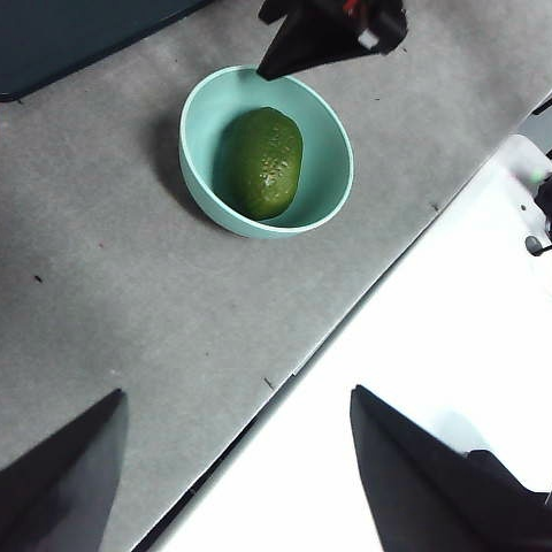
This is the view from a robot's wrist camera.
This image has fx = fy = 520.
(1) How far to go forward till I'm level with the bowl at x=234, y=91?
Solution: 280 mm
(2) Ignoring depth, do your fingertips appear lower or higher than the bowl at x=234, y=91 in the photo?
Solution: lower
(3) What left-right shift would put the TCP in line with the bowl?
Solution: 6 mm to the left
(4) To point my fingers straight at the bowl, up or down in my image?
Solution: up
